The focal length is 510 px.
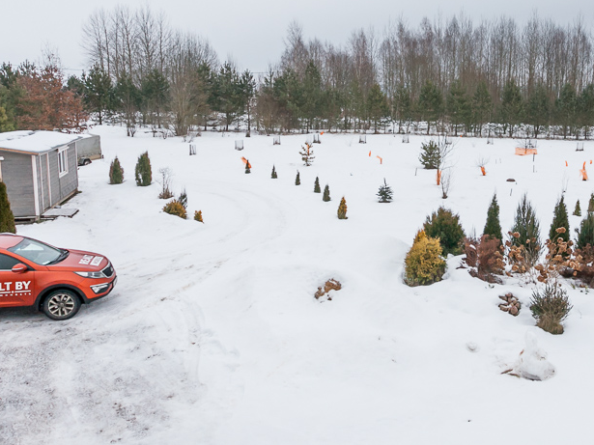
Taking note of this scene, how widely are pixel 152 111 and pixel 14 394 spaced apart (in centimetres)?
4287

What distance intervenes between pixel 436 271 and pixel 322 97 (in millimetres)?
36327

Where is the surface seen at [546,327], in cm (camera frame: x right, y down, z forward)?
(406, 173, 775)

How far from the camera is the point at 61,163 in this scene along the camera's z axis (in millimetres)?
20327

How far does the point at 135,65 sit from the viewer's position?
196ft

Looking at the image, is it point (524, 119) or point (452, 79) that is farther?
point (452, 79)

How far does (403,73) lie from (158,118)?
26775 millimetres

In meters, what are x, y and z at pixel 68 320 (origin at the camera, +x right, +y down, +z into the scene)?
(-3.78, 1.70, 9.92)

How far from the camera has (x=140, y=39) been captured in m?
58.1

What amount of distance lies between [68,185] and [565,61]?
53.1 meters

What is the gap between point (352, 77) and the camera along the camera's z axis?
56.4m

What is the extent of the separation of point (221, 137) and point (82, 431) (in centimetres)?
3747

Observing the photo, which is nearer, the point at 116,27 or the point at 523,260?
the point at 523,260

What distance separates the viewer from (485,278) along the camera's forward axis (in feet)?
32.0

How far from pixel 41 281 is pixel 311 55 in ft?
192

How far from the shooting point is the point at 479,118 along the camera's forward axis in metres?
42.6

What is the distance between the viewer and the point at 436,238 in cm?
1069

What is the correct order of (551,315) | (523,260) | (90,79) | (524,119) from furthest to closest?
(90,79)
(524,119)
(523,260)
(551,315)

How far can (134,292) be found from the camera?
36.8 ft

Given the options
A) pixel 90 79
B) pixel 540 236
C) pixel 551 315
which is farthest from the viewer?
pixel 90 79

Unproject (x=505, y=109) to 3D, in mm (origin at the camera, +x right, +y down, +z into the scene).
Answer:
(18243, -9900, 42067)

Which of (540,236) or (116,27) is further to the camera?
(116,27)

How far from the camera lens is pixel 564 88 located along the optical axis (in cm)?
4075
